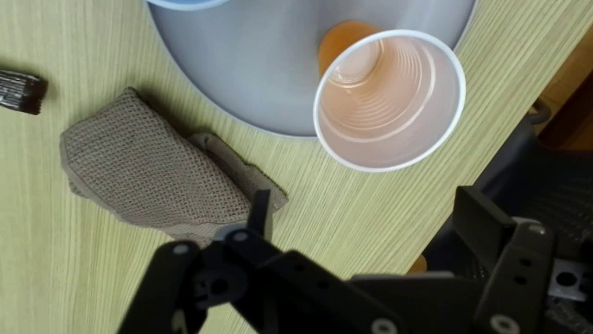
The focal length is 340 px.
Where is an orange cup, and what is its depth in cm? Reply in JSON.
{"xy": [389, 101], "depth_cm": 27.2}
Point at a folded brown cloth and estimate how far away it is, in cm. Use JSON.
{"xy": [152, 171], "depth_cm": 32.0}
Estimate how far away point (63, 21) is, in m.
0.28
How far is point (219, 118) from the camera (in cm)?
33.4
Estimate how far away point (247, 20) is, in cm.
28.5
